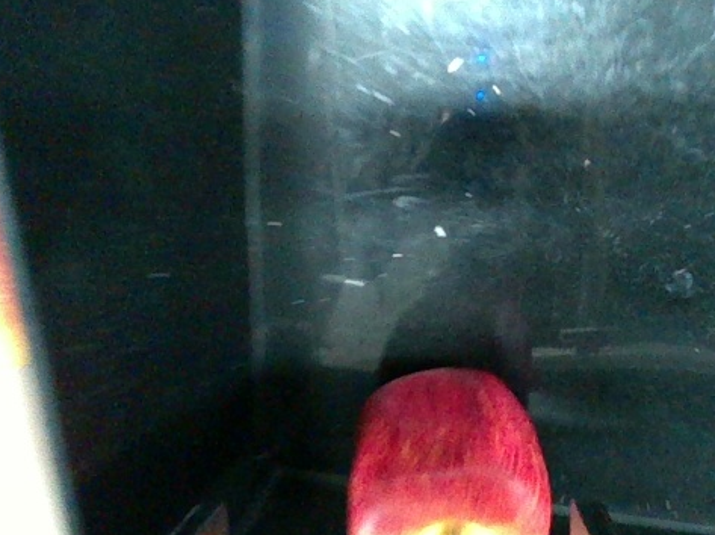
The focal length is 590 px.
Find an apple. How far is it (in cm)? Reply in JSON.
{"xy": [451, 499], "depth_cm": 17.0}
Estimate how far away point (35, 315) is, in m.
0.12
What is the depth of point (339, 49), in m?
0.18
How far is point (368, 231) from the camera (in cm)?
20.4
